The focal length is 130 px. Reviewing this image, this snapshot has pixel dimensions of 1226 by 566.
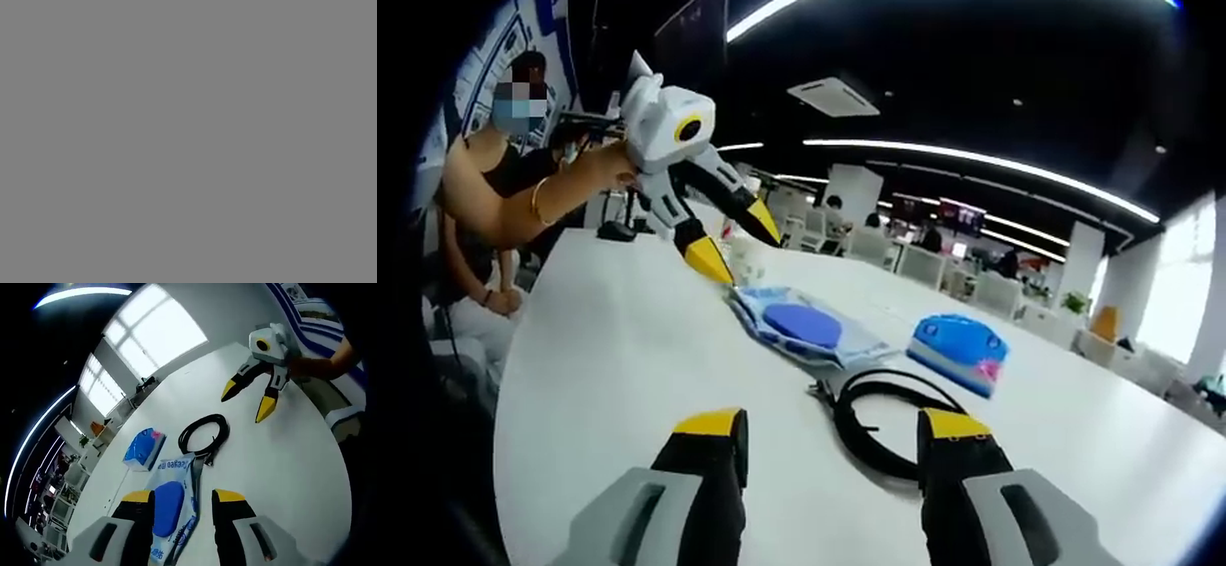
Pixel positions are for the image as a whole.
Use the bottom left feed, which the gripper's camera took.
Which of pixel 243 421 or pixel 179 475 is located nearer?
pixel 179 475

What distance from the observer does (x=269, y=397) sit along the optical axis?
17.5 centimetres

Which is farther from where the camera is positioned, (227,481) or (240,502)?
(227,481)

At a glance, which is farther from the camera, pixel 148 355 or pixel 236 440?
pixel 148 355

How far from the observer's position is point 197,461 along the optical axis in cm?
26.3

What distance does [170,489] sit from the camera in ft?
0.732

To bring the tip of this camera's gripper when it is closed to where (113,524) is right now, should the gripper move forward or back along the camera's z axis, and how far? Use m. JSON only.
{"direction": "back", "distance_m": 0.075}

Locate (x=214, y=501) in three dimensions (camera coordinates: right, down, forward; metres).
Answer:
(0.024, 0.060, 0.096)

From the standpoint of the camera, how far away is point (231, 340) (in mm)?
1533

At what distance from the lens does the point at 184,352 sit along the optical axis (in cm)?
193.8

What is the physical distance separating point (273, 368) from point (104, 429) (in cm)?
354.8

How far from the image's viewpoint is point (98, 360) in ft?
7.637

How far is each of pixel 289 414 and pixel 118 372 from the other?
11.015 feet

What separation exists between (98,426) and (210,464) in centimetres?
358.1

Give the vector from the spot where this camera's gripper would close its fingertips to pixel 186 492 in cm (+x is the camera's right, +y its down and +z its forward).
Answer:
(0.3, 5.7, 8.2)

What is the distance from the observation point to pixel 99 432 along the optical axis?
9.205 ft

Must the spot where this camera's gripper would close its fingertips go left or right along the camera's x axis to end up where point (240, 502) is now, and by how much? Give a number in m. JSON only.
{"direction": "right", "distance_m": 0.045}

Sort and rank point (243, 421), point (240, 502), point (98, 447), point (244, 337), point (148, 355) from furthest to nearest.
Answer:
point (98, 447) > point (148, 355) > point (244, 337) > point (243, 421) > point (240, 502)

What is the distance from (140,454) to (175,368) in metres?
2.275

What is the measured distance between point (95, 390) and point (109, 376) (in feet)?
3.221

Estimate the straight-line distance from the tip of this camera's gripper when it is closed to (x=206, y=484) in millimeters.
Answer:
102

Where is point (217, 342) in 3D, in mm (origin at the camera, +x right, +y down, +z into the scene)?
(525, -1489, 1631)

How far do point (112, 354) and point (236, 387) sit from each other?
128.61 inches

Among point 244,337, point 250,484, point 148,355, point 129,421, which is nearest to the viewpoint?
point 250,484

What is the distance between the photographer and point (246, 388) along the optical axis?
0.349 meters

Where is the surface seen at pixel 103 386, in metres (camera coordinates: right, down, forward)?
(-2.504, -1.400, 2.993)

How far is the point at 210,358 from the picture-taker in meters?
1.063
